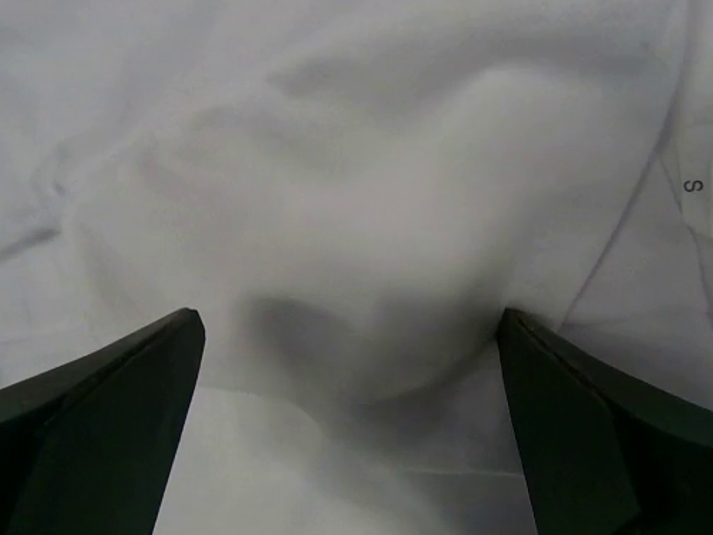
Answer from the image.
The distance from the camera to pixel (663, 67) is 118 mm.
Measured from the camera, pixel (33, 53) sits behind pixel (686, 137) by 92 mm.
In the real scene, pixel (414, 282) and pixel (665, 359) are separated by 66 mm, point to point.
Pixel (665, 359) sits 133 mm from the camera.
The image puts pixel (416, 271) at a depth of 154 mm.
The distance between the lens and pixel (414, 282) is 155 mm.
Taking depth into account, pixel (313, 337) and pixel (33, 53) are 152 mm apart.
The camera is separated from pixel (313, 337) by 181 mm.
